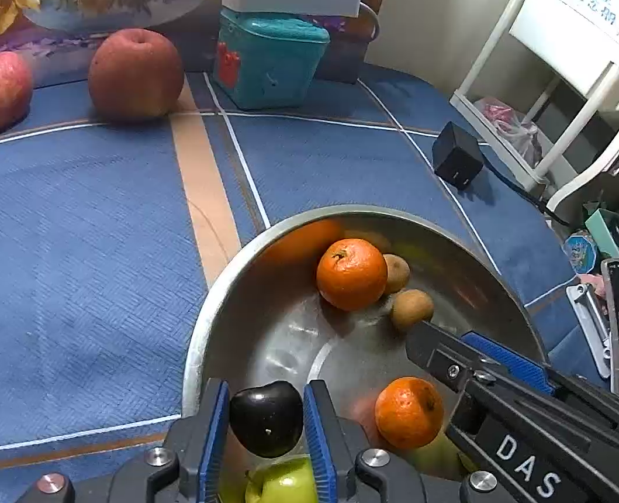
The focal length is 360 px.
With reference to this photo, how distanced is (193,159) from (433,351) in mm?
193

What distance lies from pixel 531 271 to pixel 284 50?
1.004 ft

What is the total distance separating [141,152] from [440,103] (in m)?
0.442

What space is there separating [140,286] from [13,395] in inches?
3.45

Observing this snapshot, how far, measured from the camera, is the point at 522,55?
0.563 meters

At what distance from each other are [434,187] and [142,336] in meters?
0.282

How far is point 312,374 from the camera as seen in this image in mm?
177

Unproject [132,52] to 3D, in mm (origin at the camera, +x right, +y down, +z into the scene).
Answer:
(-116, -145, 202)

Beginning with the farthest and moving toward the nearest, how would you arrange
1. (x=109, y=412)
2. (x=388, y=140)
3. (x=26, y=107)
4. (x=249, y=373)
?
(x=388, y=140)
(x=26, y=107)
(x=249, y=373)
(x=109, y=412)

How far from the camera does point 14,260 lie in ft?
0.488

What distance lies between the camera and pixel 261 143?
0.889ft

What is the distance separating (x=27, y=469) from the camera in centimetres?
9.7

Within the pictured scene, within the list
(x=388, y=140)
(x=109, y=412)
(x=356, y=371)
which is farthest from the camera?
(x=388, y=140)

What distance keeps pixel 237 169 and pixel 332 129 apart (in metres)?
0.120

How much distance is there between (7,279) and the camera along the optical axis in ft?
0.464

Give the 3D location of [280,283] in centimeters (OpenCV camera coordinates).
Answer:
(-1.5, 1.7, 18.7)

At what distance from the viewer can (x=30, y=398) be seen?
116 mm

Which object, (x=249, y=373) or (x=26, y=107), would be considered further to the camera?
(x=26, y=107)

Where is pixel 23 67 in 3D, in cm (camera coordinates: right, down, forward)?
(-21.7, -15.9, 19.0)

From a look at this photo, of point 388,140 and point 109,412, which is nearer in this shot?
point 109,412

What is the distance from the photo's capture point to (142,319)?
0.517 ft

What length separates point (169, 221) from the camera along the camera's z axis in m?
0.197
